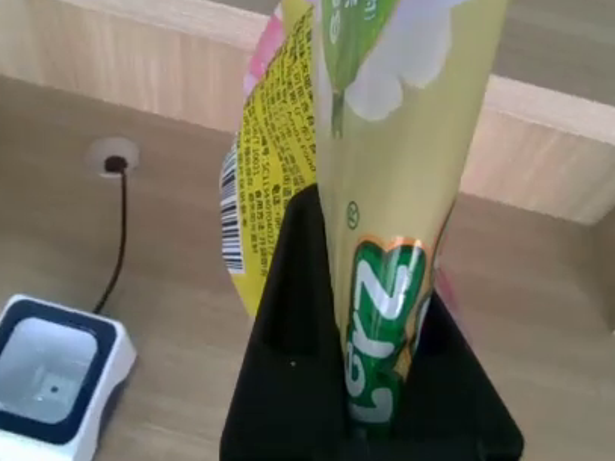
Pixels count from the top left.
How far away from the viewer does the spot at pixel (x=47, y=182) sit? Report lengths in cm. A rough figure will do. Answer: around 49cm
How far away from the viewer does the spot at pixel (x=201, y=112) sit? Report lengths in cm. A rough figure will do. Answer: around 55cm
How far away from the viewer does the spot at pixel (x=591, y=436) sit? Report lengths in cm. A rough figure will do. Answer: around 46cm
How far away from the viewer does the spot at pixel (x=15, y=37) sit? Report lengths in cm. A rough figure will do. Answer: around 51cm
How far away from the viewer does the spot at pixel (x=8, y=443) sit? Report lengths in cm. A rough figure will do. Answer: around 31cm
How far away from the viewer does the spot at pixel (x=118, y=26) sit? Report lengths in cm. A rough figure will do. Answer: around 48cm
